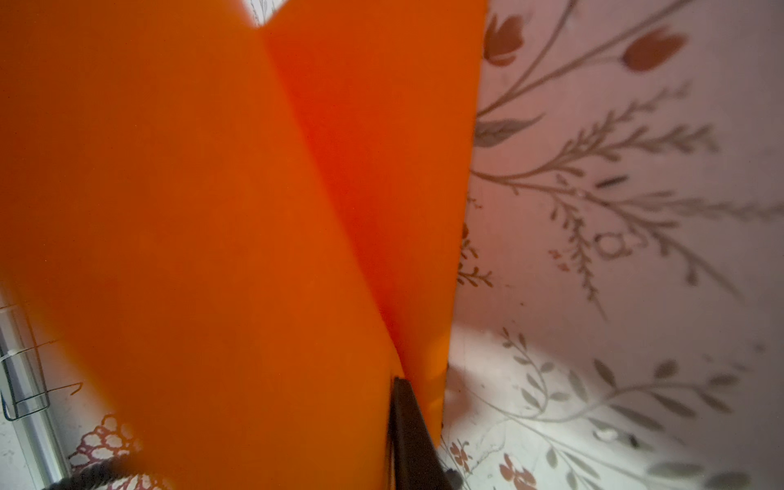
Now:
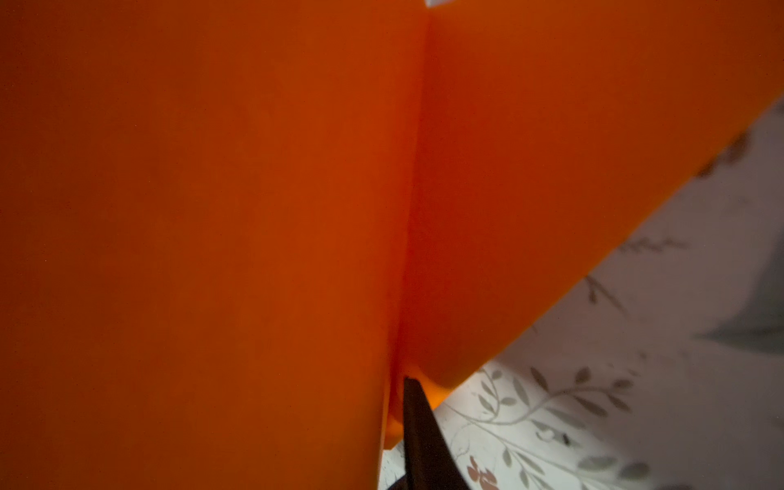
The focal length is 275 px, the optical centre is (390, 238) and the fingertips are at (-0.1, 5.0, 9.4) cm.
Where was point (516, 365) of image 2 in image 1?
[573, 357]
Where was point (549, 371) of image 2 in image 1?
[619, 364]
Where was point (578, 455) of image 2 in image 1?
[649, 460]
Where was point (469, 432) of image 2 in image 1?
[505, 428]
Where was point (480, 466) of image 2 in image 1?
[516, 465]
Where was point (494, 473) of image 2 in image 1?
[533, 473]
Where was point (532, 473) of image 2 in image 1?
[583, 476]
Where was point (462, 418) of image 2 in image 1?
[499, 413]
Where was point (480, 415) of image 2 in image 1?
[521, 410]
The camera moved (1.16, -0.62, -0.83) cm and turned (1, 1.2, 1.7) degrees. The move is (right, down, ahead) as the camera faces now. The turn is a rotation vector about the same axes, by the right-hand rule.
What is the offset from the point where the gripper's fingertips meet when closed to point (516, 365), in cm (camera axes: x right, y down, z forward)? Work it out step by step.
Same point in image 1: (573, 357)
Lens distortion: small
With the camera's turn undone = (573, 357) rotated by (-1, -1.2, -1.7) degrees = (570, 356)
Shift in x = 570 - 516 = 54 px
Pixels from centre = 570 - 390 = 180 px
Depth = (focal length * move right - pixels from centre * move ahead) / shift = (275 * 1.16 - 180 * (-0.83)) / 54 = (319 - (-149.4)) / 54 = 468.4 / 54 = 8.7 cm
Right of the camera ~ 4.0 cm
Down from the camera ~ 3.8 cm
From the fingertips = (right, down, depth) - fingertips = (4.0, 3.8, 8.7) - (-0.1, 5.0, 9.4) = (4.1, -1.2, -0.7) cm
If I closed now, would that point be between the fingertips? maybe
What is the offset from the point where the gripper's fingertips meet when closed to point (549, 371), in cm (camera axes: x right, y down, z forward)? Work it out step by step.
Same point in image 1: (619, 364)
Lens distortion: small
With the camera's turn undone = (619, 364) rotated by (-1, -1.2, -1.7) degrees = (615, 361)
Shift in x = 615 - 549 = 66 px
Pixels from centre = 615 - 390 = 225 px
Depth = (focal length * move right - pixels from centre * move ahead) / shift = (275 * 1.16 - 225 * (-0.83)) / 66 = (319 - (-186.75)) / 66 = 505.75 / 66 = 7.7 cm
Right of the camera ~ 4.5 cm
Down from the camera ~ 3.5 cm
From the fingertips = (right, down, depth) - fingertips = (4.5, 3.5, 7.7) - (-0.1, 5.0, 9.4) = (4.6, -1.5, -1.7) cm
If I closed now, would that point be between the fingertips? no
